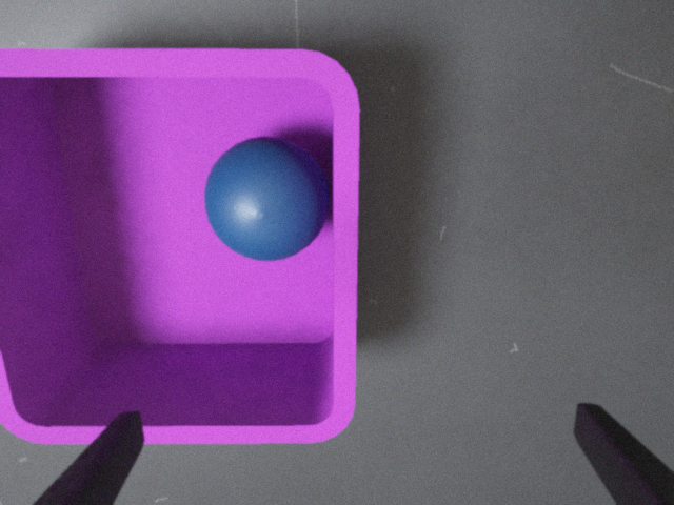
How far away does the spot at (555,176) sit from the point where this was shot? around 21.6 centimeters
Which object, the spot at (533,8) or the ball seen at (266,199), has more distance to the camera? the spot at (533,8)
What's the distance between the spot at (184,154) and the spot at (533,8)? around 14.6 centimeters
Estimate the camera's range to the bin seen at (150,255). around 22.2 centimeters
